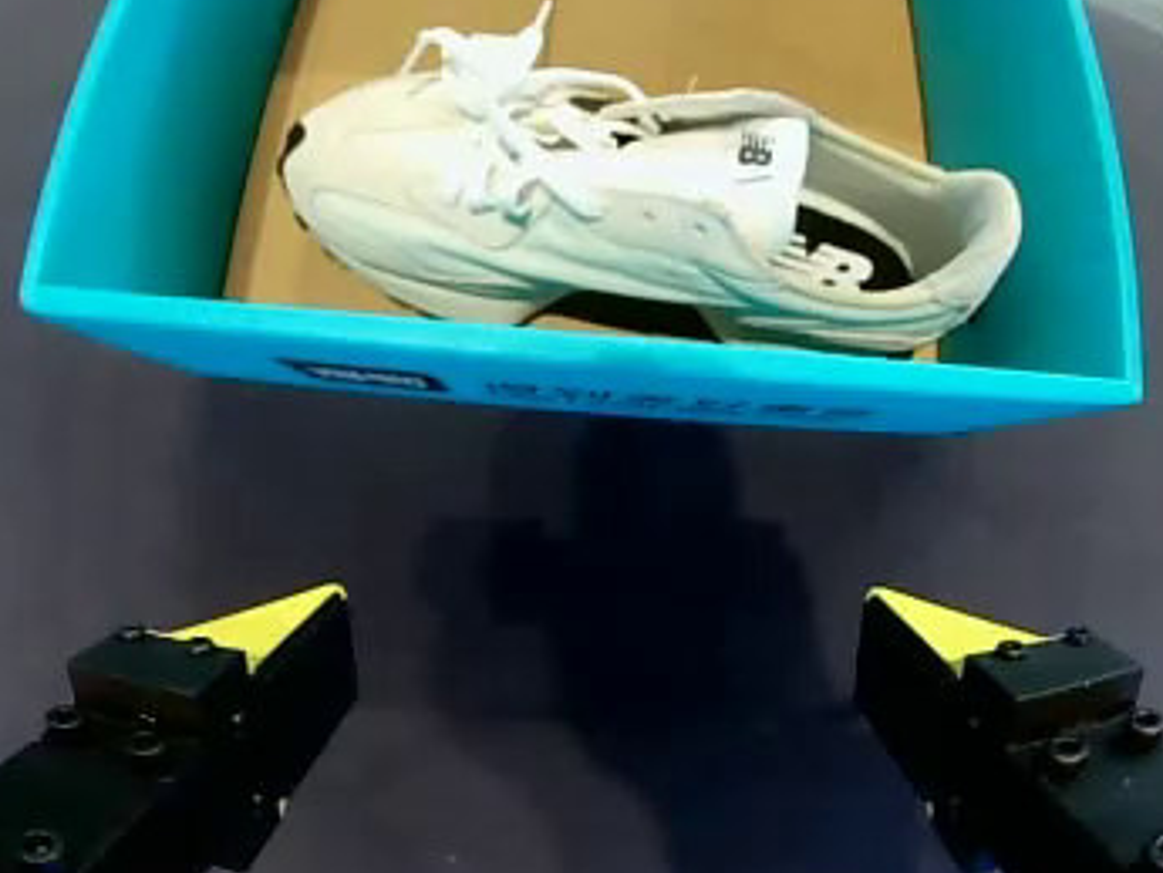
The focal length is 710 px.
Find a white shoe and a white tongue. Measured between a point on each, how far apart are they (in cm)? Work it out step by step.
White shoe: at (483, 187), depth ≈ 23.5 cm
White tongue: at (739, 163), depth ≈ 21.9 cm
Difference in the image plane ≈ 8.4 cm
Depth difference = 23.5 − 21.9 = 1.6 cm
Distance = √(difference in the image plane² + depth difference²) = √(8.4² + 1.6²) = 8.6 cm
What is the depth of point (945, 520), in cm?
32.2
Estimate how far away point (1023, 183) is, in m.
0.266
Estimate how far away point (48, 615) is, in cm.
26.8
